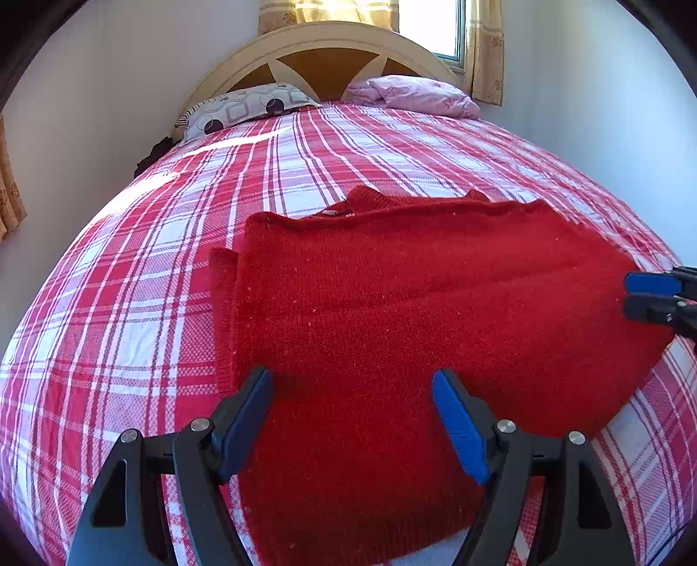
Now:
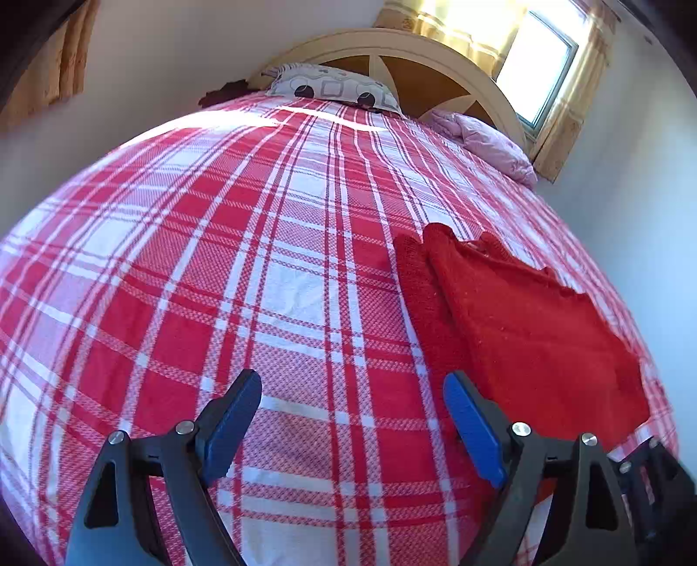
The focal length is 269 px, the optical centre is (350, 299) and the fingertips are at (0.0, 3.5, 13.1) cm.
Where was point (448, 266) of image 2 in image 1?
[241, 264]
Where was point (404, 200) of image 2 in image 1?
[263, 198]
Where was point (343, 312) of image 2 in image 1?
[167, 348]
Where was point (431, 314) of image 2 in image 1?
[220, 326]
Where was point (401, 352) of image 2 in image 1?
[209, 373]
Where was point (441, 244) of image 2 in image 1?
[248, 238]
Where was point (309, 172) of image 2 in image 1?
[178, 217]
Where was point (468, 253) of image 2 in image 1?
[306, 227]
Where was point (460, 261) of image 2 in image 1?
[287, 243]
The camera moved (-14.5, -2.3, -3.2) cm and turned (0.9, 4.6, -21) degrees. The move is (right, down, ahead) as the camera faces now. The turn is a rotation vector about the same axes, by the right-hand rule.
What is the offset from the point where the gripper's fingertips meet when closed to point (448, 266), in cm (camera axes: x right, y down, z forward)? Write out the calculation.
Same point in image 1: (241, 264)
Lens distortion: small
Corrected for the turn = (241, 264) rotated by (-0.9, -4.6, 21) degrees = (236, 225)
Shift in x = 236 - 448 = -212 px
Pixels from centre = 236 - 350 = -114 px
Depth = (focal length * move right - pixels from centre * move ahead) / shift = (269 * (-14.5) - (-114) * (-3.2)) / (-212) = (-3900.5 - 364.8) / (-212) = -4265.3 / (-212) = 20.1 cm
Right of the camera ~ 7.7 cm
Down from the camera ~ -2.6 cm
From the fingertips = (right, down, depth) - fingertips = (7.7, -2.6, 20.1) - (0.0, 3.5, 13.1) = (7.7, -6.1, 7.0) cm
If I closed now, would that point be between the fingertips? no
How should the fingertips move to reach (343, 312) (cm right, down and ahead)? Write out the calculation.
Same point in image 1: (167, 348)
Lens distortion: too large to triangulate
Depth ~ 17.9 cm
Right of the camera = (x - centre x) * depth / focal length = (343 - 350) * 17.9 / 269 = -0.5 cm
Down from the camera = (y - centre y) * depth / focal length = (312 - 299) * 17.9 / 269 = 0.9 cm
From the fingertips = (right, down, depth) - fingertips = (-0.5, 0.9, 17.9) - (0.0, 3.5, 13.1) = (-0.5, -2.6, 4.8) cm
If I closed now, would that point be between the fingertips? no
